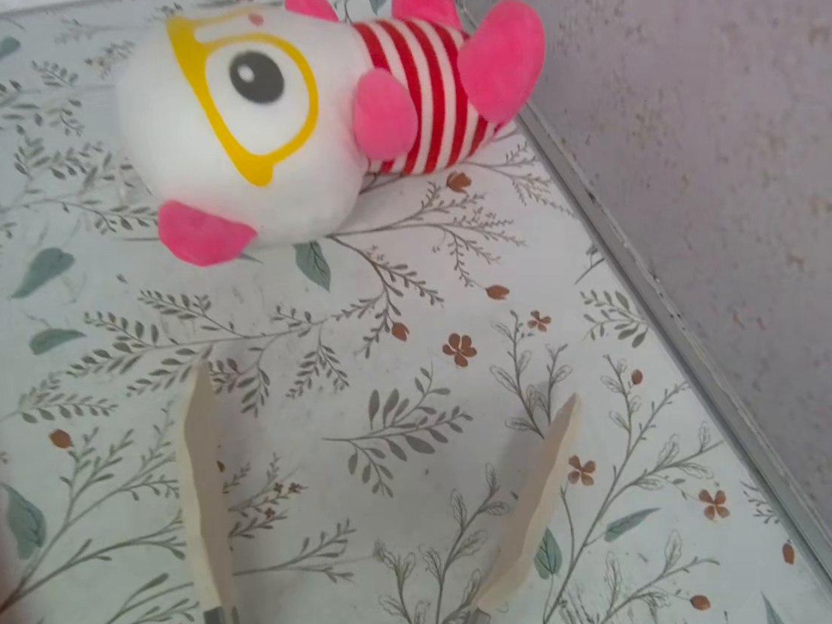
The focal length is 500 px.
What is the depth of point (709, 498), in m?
0.231
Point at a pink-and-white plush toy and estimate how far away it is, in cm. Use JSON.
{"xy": [273, 101], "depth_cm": 20.0}
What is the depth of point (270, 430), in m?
0.226
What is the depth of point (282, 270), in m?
0.261
